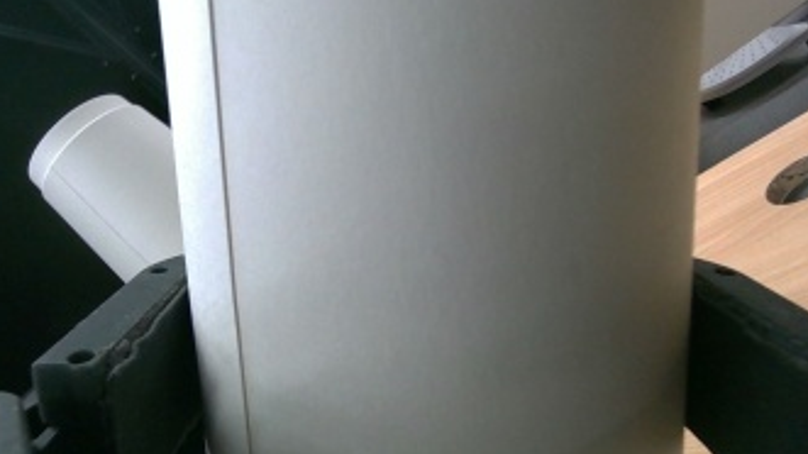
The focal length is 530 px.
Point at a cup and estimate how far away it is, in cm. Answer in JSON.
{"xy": [445, 233], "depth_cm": 5.9}
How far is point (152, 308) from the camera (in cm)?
7.5
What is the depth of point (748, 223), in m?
0.374
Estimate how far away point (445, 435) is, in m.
0.064
